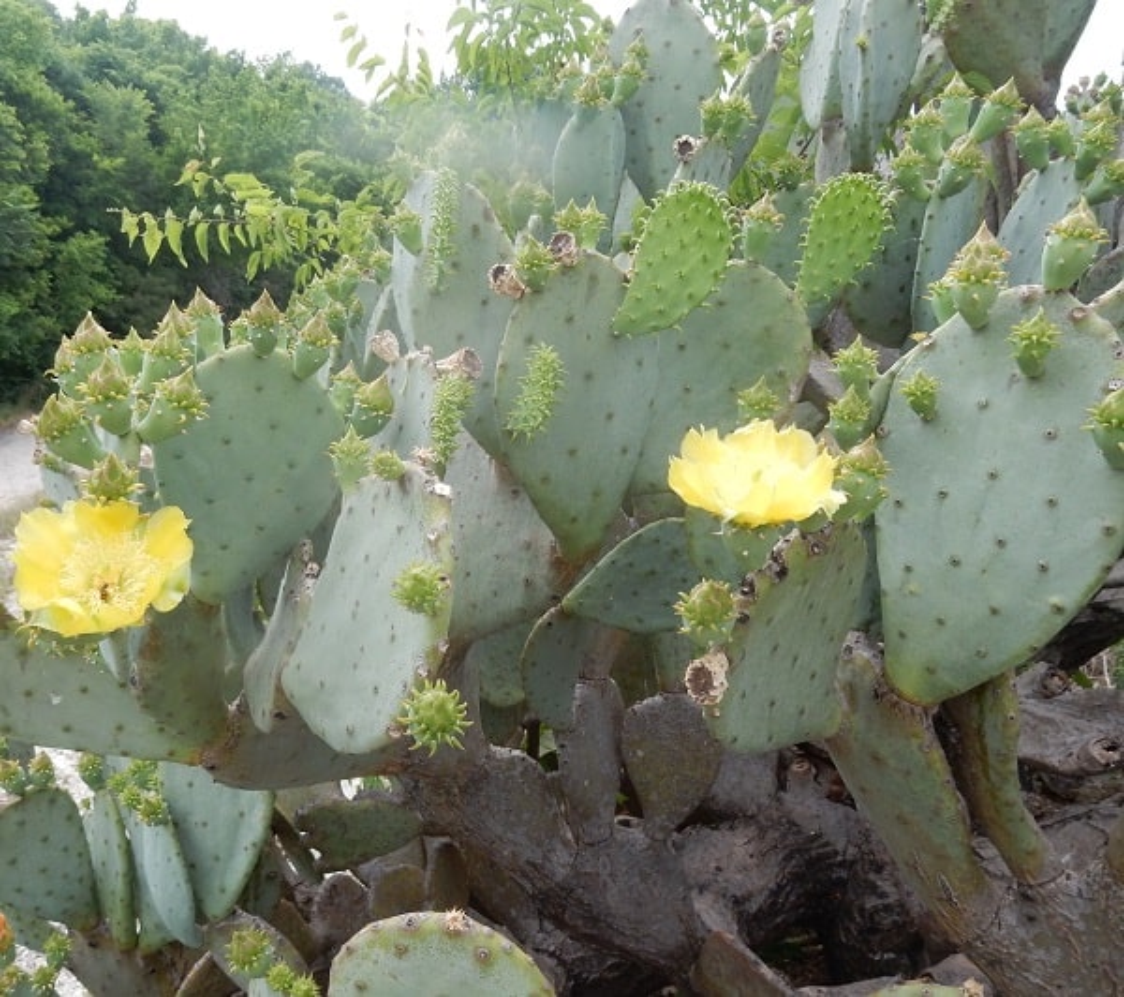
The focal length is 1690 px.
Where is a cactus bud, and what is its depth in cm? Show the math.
Position in the image: (976, 276)
Edge pixels: (969, 325), (986, 223)
Span in pixels = √((986 − 969)² + (325 − 223)²) = 103 px
Physical span ≈ 5.5 cm
Distance = focal length × physical span / span in pixels = 1690 × 5.5 / 103 = 90.2 cm
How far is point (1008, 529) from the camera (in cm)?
91.0
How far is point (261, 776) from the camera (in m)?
1.002
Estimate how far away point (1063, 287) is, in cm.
89.2
